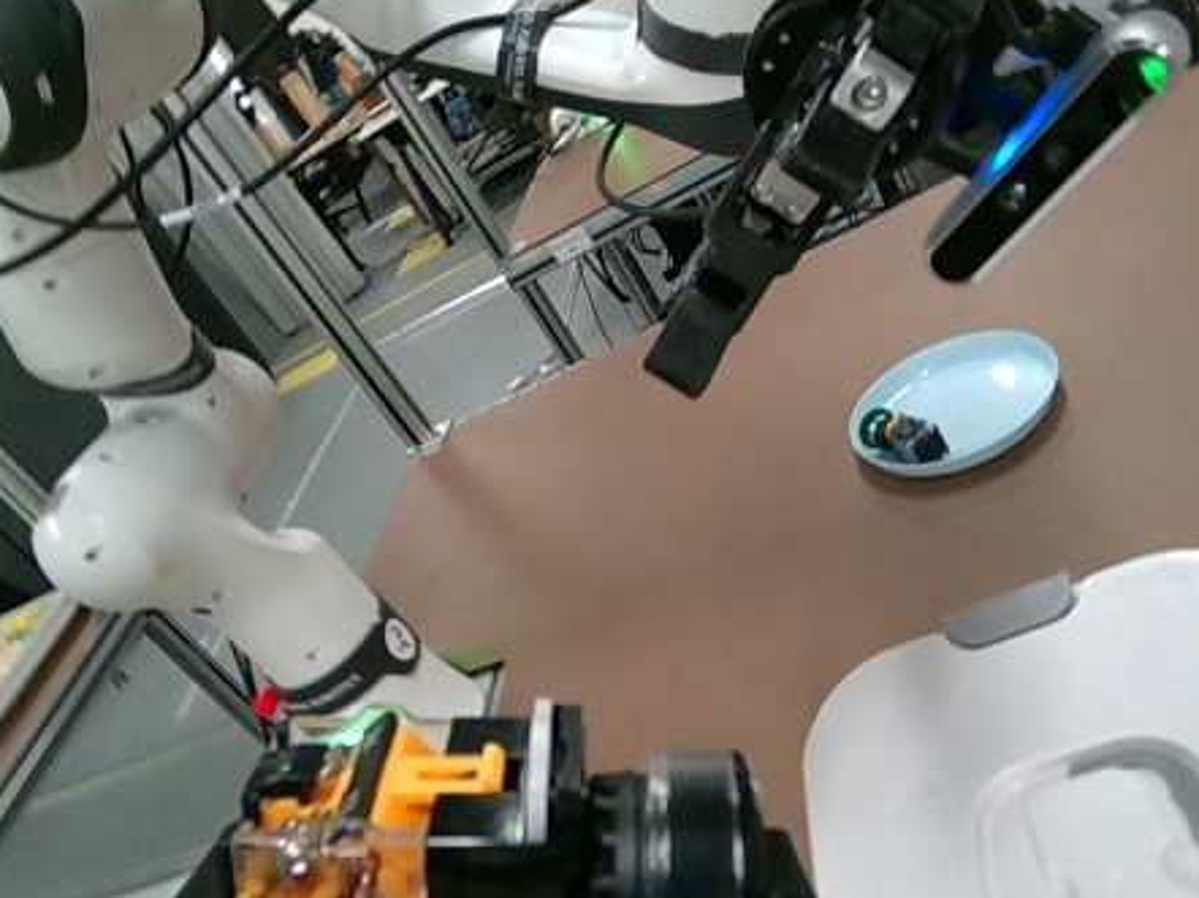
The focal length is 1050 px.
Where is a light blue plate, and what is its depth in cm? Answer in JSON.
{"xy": [988, 381], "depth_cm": 92.5}
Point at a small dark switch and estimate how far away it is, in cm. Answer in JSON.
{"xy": [899, 432], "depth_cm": 91.2}
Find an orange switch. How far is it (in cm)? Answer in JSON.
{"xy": [372, 893], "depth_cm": 12.4}
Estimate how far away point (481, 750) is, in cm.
14.0
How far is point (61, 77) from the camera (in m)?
0.529
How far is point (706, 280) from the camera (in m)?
0.398
